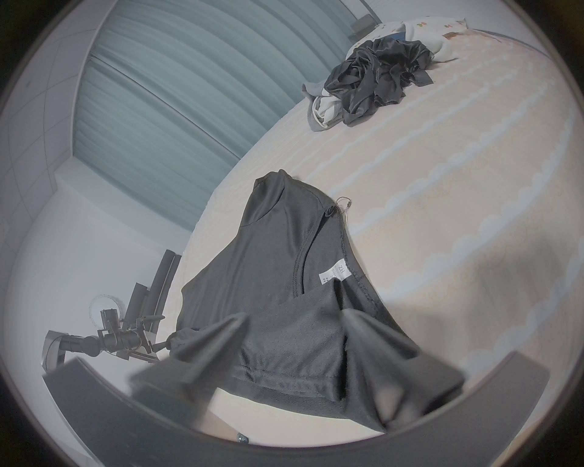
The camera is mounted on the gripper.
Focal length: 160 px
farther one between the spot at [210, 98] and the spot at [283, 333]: the spot at [210, 98]
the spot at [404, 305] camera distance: 10 centimetres
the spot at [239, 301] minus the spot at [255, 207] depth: -12 centimetres
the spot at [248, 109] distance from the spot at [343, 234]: 157 centimetres
